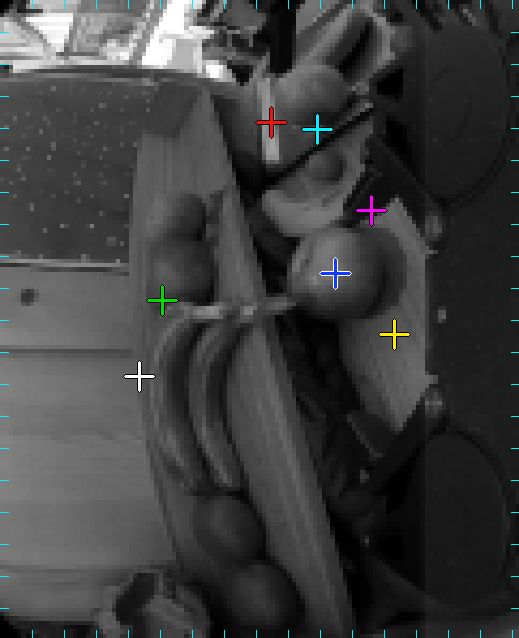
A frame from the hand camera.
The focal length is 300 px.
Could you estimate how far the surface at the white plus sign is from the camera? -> 23.7 cm
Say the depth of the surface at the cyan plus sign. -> 24.9 cm
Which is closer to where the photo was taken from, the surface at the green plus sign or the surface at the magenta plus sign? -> The surface at the magenta plus sign
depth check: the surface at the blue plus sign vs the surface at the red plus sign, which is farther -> The surface at the red plus sign
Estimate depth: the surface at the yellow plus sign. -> 19.2 cm
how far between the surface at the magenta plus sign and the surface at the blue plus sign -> 5.5 cm
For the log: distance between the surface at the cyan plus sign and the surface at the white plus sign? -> 28.4 cm
